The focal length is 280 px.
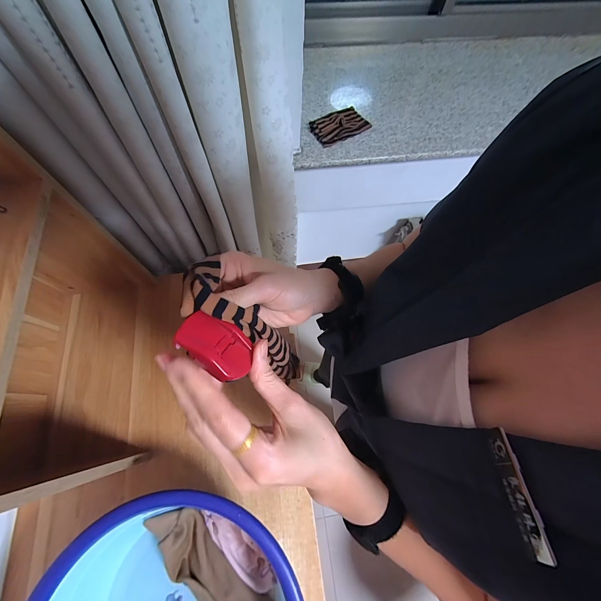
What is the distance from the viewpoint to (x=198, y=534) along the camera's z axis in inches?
19.47

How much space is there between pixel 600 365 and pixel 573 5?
4.190 feet

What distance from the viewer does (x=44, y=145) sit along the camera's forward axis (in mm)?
412

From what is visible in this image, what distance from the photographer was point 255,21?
0.360m

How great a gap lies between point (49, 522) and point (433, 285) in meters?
0.782

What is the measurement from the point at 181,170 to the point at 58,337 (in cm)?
49.2

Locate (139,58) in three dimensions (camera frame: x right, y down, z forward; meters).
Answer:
(-0.196, -0.295, 0.336)

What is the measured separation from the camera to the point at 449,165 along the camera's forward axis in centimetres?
77.8

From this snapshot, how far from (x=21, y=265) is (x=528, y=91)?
1204mm

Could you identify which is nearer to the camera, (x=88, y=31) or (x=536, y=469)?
(x=536, y=469)

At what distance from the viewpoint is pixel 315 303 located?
0.895ft

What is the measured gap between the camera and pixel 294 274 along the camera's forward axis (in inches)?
9.97

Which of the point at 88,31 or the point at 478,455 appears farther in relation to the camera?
the point at 88,31

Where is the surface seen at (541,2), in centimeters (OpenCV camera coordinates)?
(69.6, -86.1, 79.5)

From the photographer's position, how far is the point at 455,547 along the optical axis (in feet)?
0.630

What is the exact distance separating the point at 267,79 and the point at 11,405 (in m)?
0.743

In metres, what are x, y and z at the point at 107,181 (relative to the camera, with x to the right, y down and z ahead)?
(-0.346, -0.213, 0.494)

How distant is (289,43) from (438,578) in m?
0.679

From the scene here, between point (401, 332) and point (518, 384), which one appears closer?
point (518, 384)

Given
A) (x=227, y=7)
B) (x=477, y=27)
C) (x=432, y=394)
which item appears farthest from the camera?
(x=477, y=27)

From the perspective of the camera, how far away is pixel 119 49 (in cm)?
32.9

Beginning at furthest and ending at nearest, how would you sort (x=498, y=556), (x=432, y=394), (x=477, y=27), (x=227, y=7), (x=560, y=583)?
(x=477, y=27) → (x=227, y=7) → (x=432, y=394) → (x=498, y=556) → (x=560, y=583)

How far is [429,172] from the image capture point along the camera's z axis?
0.807 m
